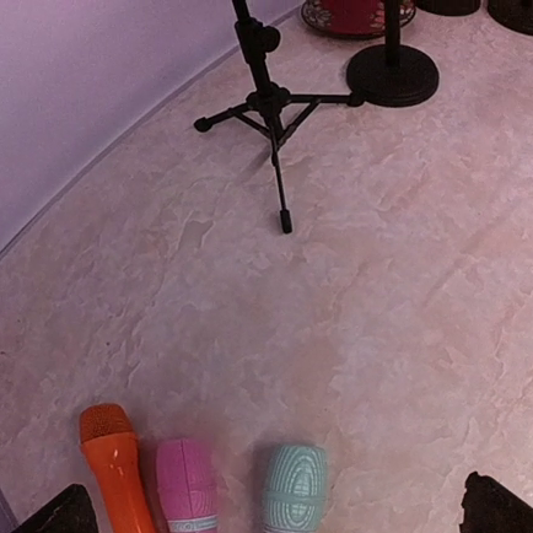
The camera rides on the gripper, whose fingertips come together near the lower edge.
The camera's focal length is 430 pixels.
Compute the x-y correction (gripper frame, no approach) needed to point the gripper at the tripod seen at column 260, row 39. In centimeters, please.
Left 1.0 centimeters; up 13.5 centimeters.
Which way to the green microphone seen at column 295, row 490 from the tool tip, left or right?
Right.
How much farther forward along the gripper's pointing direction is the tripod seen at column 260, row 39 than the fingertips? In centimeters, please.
29.5 centimeters.
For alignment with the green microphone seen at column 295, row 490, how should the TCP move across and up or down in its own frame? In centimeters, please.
Right 1.4 centimeters; down 15.0 centimeters.
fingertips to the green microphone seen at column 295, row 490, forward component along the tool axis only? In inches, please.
4.9 inches.
